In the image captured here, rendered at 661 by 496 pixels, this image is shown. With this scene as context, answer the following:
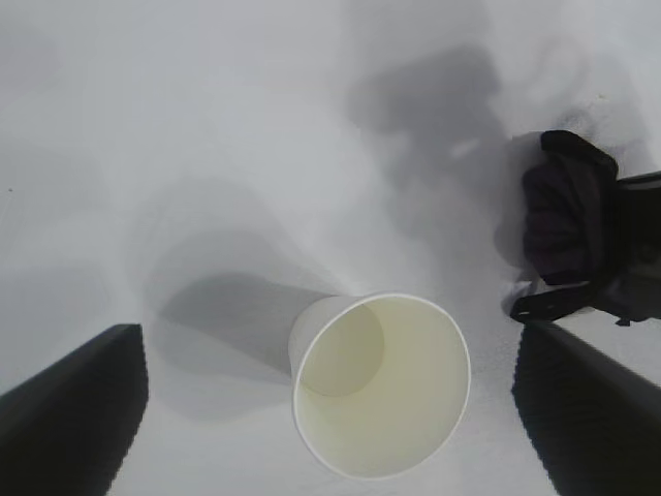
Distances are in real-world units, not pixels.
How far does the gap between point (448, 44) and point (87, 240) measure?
216 mm

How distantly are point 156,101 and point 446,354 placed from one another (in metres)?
0.18

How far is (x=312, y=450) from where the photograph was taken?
19.4 cm

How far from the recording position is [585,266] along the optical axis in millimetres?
302

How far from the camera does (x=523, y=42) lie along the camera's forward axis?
1.007 feet

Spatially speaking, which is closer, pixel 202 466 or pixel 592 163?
pixel 202 466

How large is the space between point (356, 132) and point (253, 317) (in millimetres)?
112

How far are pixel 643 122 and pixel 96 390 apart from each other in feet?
1.08

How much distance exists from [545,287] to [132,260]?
22.8cm

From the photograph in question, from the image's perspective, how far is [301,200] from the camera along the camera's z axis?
0.28 meters

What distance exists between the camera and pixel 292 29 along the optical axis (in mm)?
280

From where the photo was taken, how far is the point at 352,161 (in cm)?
28.7

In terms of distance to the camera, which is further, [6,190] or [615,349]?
[615,349]

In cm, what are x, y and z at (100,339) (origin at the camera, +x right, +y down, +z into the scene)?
(-4.8, 2.1, 10.8)

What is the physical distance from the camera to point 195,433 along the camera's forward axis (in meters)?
0.27

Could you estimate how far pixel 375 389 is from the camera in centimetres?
27.7

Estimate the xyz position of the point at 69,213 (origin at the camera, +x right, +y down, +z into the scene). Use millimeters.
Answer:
(-126, -10, 252)

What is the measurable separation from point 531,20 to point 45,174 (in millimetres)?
270

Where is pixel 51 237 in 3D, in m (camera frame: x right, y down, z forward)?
(-0.133, 0.001, 0.250)

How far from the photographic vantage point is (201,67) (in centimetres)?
26.9
